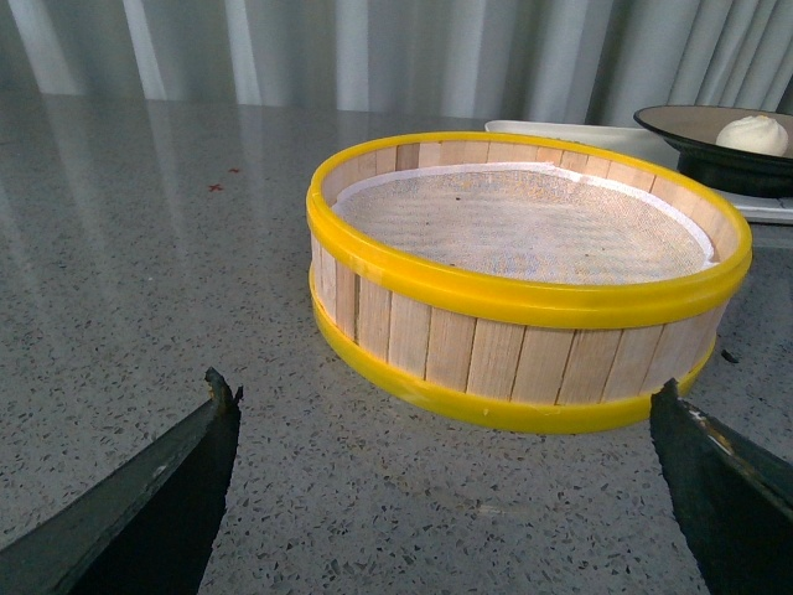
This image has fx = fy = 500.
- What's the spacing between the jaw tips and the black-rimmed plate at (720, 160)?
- About 44.3 centimeters straight-line.
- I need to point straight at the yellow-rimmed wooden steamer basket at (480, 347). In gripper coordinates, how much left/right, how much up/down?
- You'd move 2.2 centimeters right and 3.6 centimeters down.
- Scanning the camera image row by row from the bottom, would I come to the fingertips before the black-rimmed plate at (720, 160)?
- Yes.
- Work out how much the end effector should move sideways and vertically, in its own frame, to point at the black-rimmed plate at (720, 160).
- You'd move 27.1 centimeters right and 3.4 centimeters down.
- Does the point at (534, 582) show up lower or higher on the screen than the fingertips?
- The point at (534, 582) is lower in the picture.
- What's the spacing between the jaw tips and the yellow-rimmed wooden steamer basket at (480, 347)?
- About 8.5 centimeters straight-line.
